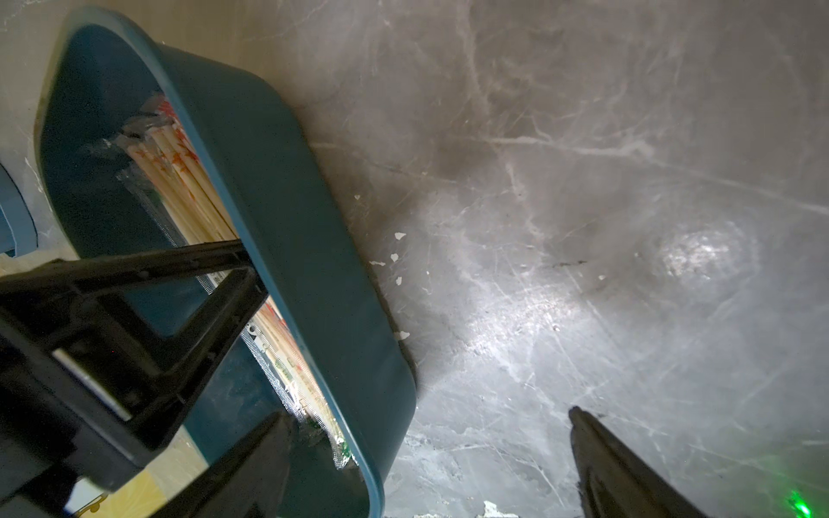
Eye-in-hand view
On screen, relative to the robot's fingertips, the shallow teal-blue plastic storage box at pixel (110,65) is higher.
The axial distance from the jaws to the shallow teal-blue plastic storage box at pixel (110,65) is 91 mm.
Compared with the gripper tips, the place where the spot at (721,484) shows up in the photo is lower.
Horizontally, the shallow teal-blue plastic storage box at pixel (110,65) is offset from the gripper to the left.
